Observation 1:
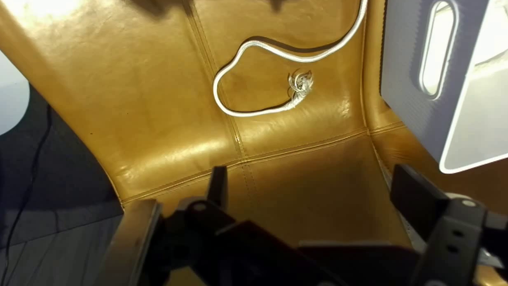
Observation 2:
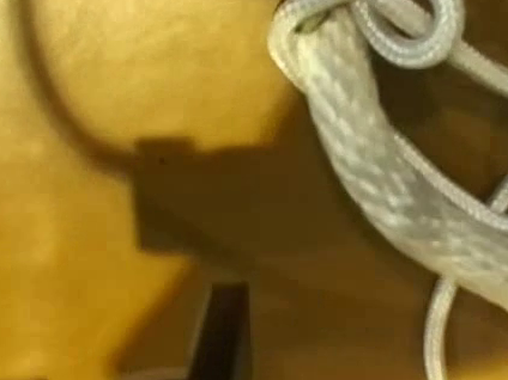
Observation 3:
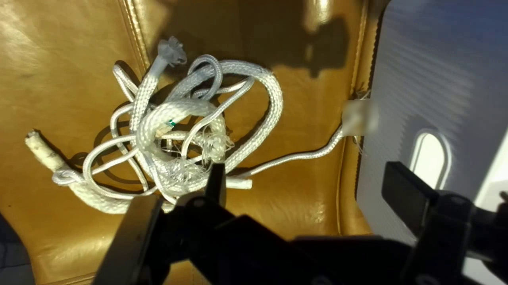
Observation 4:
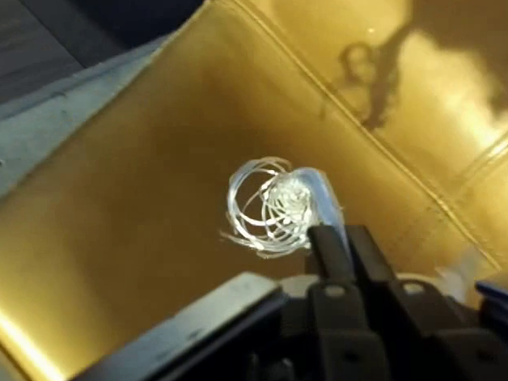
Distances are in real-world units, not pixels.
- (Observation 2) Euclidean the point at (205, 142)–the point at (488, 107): 8 cm
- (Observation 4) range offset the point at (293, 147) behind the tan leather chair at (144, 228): 8 cm
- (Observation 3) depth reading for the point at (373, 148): 32 cm
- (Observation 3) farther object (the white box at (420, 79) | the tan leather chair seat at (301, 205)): The tan leather chair seat
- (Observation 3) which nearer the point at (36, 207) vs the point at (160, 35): The point at (160, 35)
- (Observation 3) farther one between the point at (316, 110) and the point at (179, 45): The point at (316, 110)
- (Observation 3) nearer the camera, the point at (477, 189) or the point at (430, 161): The point at (477, 189)
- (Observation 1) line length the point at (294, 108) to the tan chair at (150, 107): 21 cm
